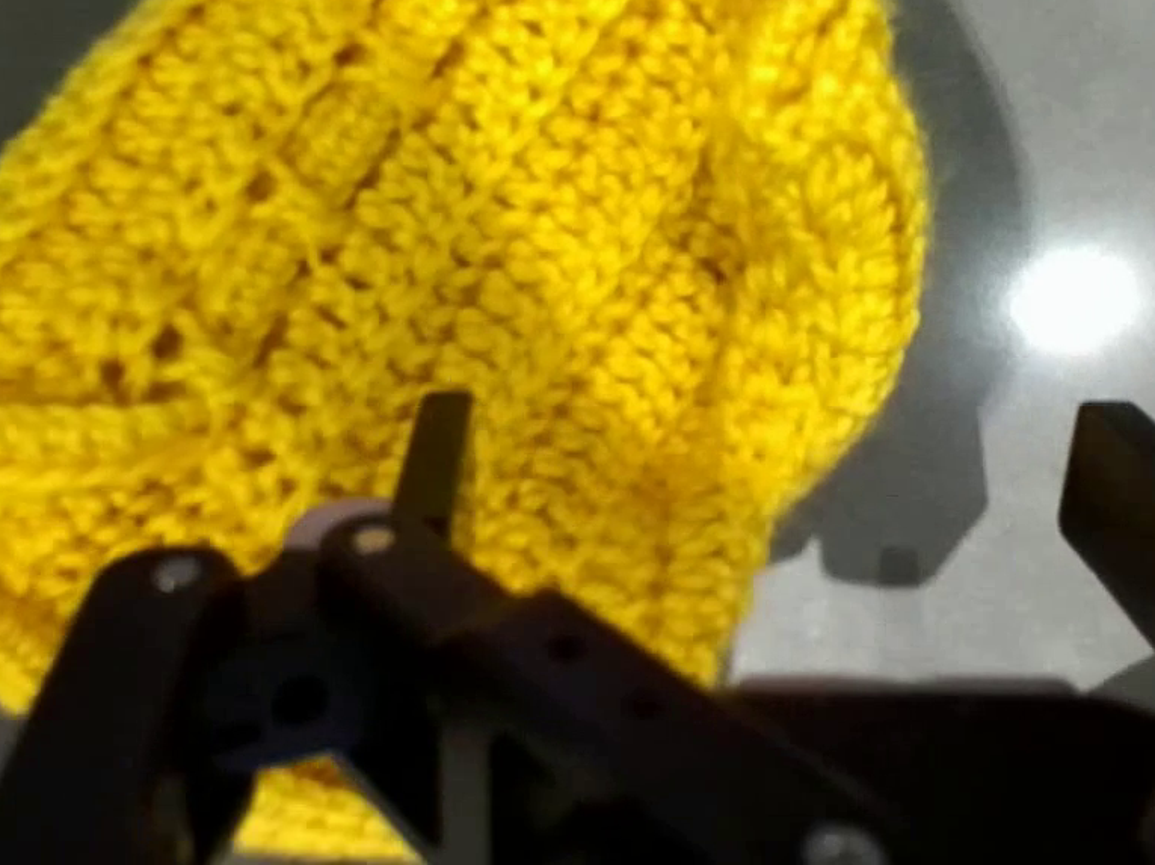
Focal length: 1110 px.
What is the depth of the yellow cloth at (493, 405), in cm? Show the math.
True size ≈ 13.6 cm
Edges: (103, 41), (731, 627)
Size in pixels = √((731 - 103)² + (627 - 41)²) = 859 px
Depth = focal length × true size / size in pixels = 1110 × 13.6 / 859 = 17.6 cm
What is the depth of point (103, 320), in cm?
16.3
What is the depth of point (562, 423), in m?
0.183
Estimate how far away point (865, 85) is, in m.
0.177
